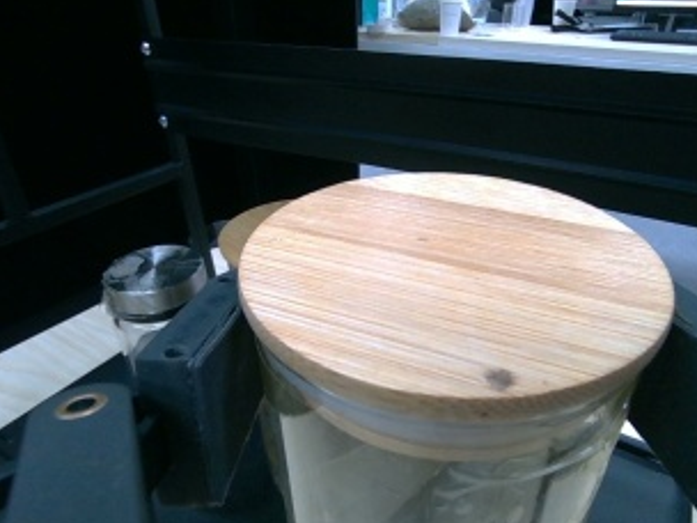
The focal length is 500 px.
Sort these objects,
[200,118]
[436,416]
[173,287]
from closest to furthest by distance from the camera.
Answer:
[436,416]
[173,287]
[200,118]

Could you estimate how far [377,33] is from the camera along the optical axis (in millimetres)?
1572

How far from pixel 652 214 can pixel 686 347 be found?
0.186m

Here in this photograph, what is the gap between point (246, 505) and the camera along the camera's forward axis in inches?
11.09

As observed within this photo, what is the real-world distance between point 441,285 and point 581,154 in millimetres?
203

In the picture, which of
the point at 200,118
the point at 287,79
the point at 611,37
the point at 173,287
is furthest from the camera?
the point at 611,37

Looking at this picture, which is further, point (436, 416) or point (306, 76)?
point (306, 76)

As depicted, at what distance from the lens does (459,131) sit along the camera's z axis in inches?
10.21

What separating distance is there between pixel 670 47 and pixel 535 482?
1607 mm

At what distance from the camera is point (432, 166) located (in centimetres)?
27.9

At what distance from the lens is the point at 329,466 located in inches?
2.56

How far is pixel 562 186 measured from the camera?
244 mm

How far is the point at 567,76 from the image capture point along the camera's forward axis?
0.217 meters

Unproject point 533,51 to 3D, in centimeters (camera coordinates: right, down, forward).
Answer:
(52.4, -59.6, 137.0)

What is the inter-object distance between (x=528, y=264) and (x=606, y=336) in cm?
1.5

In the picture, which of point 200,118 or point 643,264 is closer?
point 643,264

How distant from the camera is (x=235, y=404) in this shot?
0.080 metres

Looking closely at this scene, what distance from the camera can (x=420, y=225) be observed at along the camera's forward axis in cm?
7.5

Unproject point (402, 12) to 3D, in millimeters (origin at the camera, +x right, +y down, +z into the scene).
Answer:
(178, -813, 1611)

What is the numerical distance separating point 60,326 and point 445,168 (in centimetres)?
36.7

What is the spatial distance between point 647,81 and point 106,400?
22.7 centimetres

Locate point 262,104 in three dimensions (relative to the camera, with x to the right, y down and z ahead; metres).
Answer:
(-0.054, -0.100, 0.322)

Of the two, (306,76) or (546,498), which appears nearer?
(546,498)
